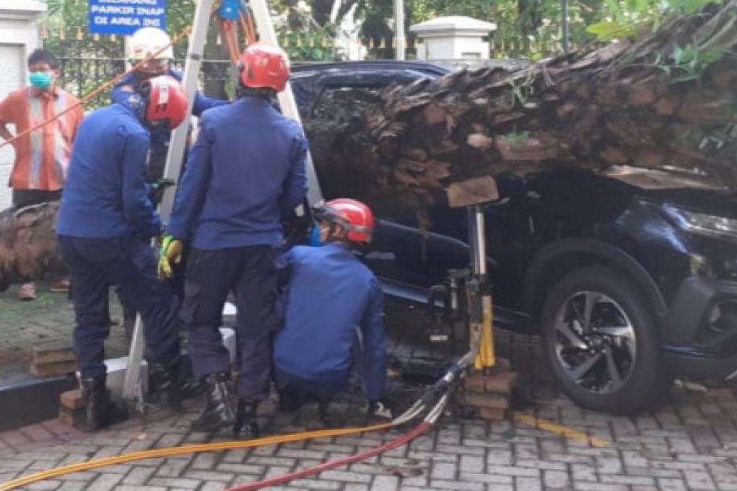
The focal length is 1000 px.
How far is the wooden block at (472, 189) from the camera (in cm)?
519.9
